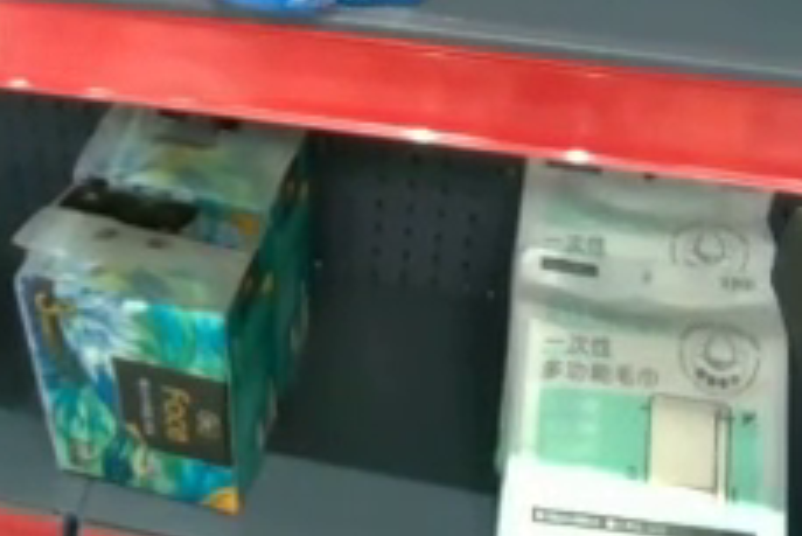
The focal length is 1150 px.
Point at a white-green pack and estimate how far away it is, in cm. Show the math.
Position in the image: (646, 397)
Endpoints: (504, 390), (784, 409)
Span in pixels = √((784 − 504)² + (409 − 390)²) = 281 px
Physical span ≈ 16.8 cm
Distance from the camera = focal length × physical span ÷ span in pixels = 1150 × 16.8 ÷ 281 = 68.8 cm
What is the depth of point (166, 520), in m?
0.73
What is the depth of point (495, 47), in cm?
45.2
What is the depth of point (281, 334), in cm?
75.3
